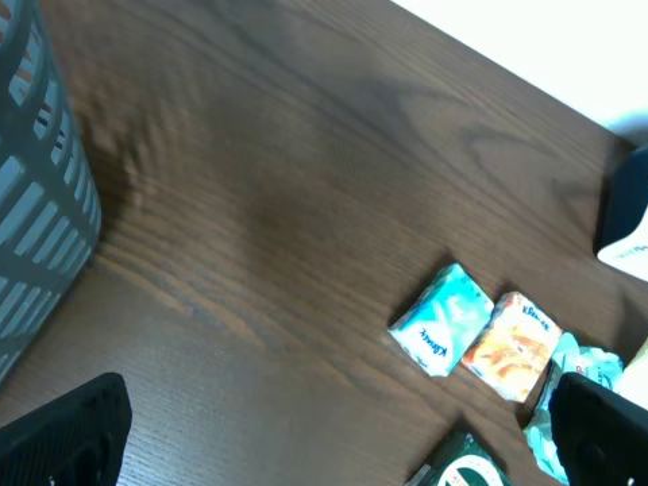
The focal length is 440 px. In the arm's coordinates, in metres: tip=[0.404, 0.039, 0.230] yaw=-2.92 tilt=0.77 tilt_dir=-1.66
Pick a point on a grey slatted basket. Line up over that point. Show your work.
Grey slatted basket: pixel (2, 216)
Going straight down, the gripper lands at: (240, 374)
Gap right in the picture ~ -0.105 m
Gap up in the picture ~ 0.060 m
Picture right, in the arm's axes = (cos(yaw), sin(yaw)) = (cos(-2.92), sin(-2.92)) = (-0.976, -0.220)
Picture up, in the arm's axes = (-sin(yaw), cos(yaw)) = (0.220, -0.976)
Move = gap right * picture right + gap up * picture up = -0.105 * (-0.976, -0.220) + 0.060 * (0.220, -0.976) = (0.116, -0.035) m
Goal = tip + move = (0.404, 0.039) + (0.116, -0.035) = (0.520, 0.004) m
Distance to move = sqrt(0.116**2 + (-0.035)**2) = 0.121 m
Lined up before the move (within 0.02 m)? 0.121 >= 0.02, so no
